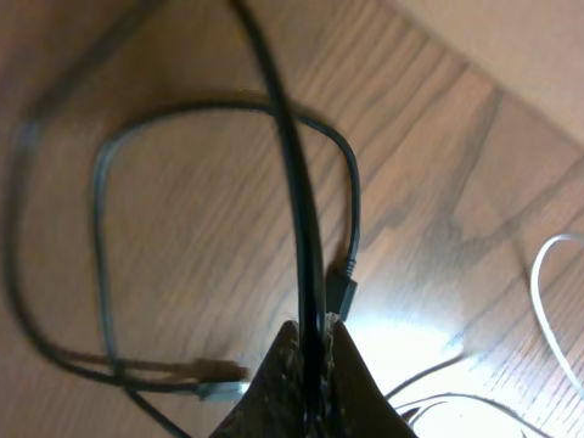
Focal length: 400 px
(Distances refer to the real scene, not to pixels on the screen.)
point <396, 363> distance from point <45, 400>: 0.18 meters
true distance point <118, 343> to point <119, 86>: 0.13 meters
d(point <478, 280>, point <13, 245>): 0.24 meters
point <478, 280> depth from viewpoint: 0.21 meters
